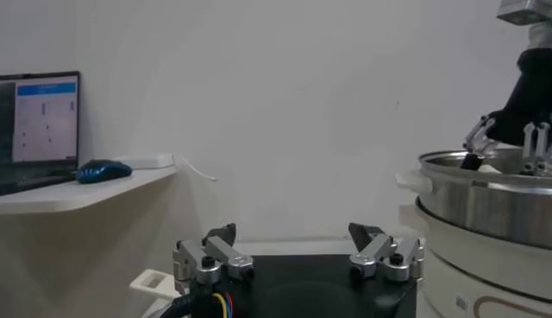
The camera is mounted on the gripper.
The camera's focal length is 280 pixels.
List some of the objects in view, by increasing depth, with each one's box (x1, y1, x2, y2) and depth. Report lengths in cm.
metal steamer pot: [416, 149, 552, 250], 29.1 cm
white electric cooker: [396, 149, 552, 318], 30.9 cm
white plastic handle: [129, 269, 180, 300], 37.2 cm
white plastic handle: [394, 170, 434, 194], 39.1 cm
blue computer mouse: [76, 160, 132, 184], 47.0 cm
white power adapter: [114, 154, 175, 169], 60.7 cm
black laptop: [0, 72, 80, 195], 65.7 cm

